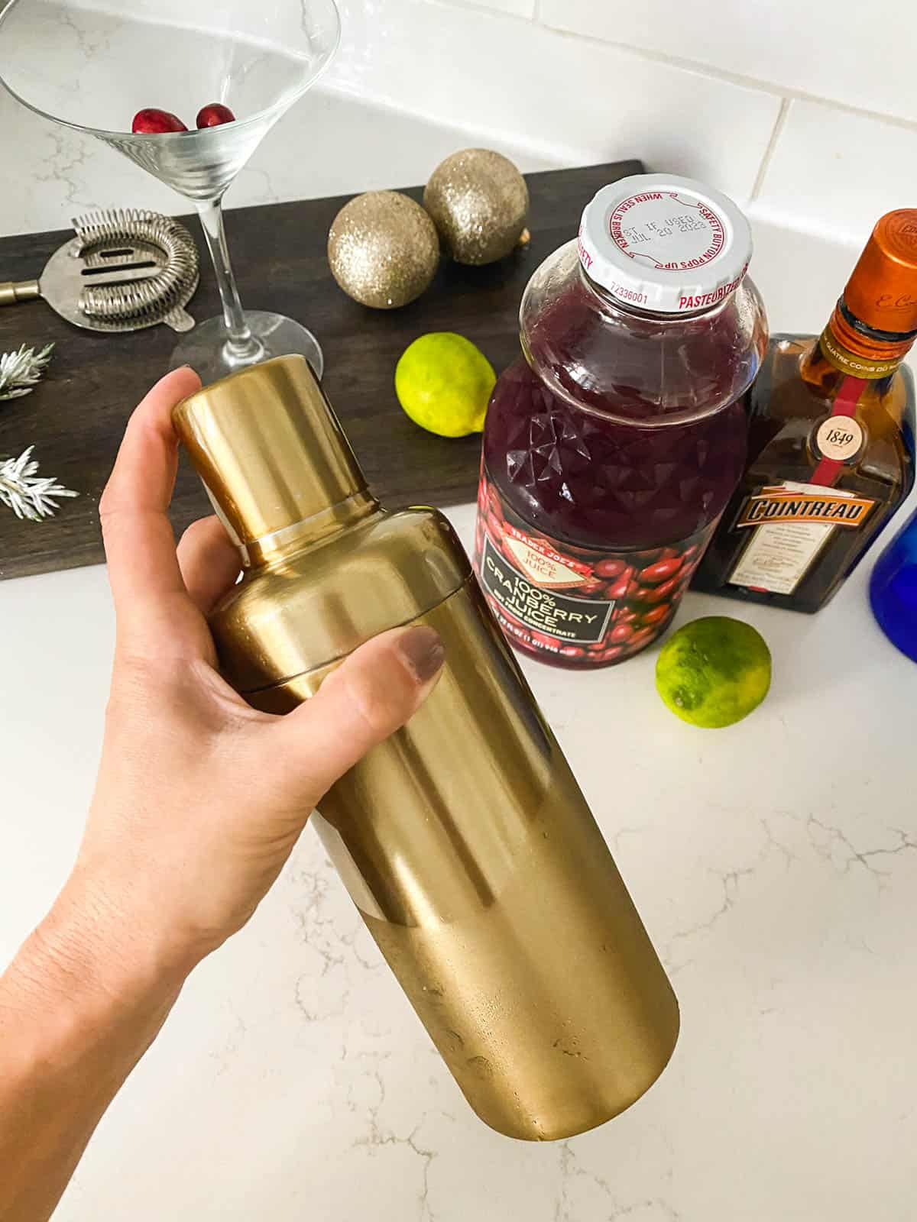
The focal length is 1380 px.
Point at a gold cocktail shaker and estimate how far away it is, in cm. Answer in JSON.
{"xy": [437, 785], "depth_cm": 45.0}
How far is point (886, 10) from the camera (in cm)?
65.8
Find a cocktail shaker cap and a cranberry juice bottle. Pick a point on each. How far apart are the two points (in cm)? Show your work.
Cocktail shaker cap: pixel (268, 449), depth ≈ 44.3 cm
Cranberry juice bottle: pixel (617, 421), depth ≈ 50.9 cm
Gap across the image ≈ 12.1 cm
Depth gap = 50.9 - 44.3 = 6.6 cm
Total distance = √(gap across the image² + depth gap²) = √(12.1² + 6.6²) = 13.8 cm
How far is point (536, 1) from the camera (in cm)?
73.3
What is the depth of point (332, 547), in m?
0.443
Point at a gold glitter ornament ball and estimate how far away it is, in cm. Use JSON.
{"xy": [383, 250], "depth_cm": 70.1}
